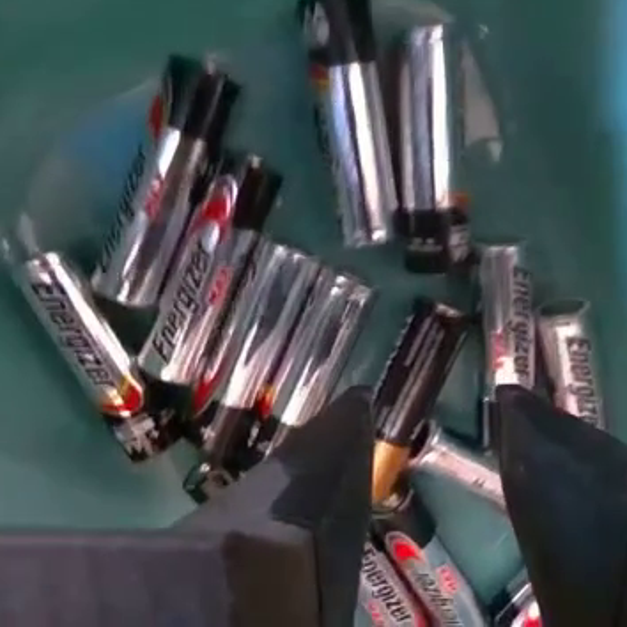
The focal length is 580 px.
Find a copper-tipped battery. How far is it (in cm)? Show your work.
Pixel: (431, 337)
Edge pixels: (376, 388), (431, 412)
Size in the image = √((431 − 376)² + (412 − 388)²) = 60 px
Physical size ≈ 1.3 cm
Depth = focal length × physical size / size in the image = 580 × 1.3 / 60 = 12.6 cm
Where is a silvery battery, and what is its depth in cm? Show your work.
Pixel: (54, 284)
Edge pixels: (36, 256), (154, 454)
Size in the image = √((154 − 36)² + (454 − 256)²) = 230 px
Physical size ≈ 4.8 cm
Depth = focal length × physical size / size in the image = 580 × 4.8 / 230 = 12.1 cm
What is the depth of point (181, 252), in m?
0.12
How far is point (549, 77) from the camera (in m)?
0.12
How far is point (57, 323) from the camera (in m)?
0.12
